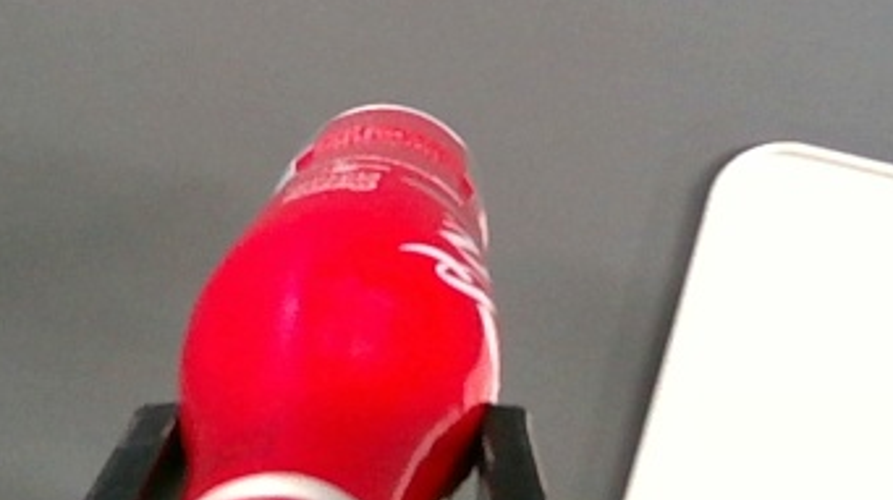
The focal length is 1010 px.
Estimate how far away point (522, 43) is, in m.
0.50
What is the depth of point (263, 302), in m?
0.14
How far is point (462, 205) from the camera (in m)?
0.20
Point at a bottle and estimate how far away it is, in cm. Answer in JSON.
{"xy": [336, 386], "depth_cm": 13.0}
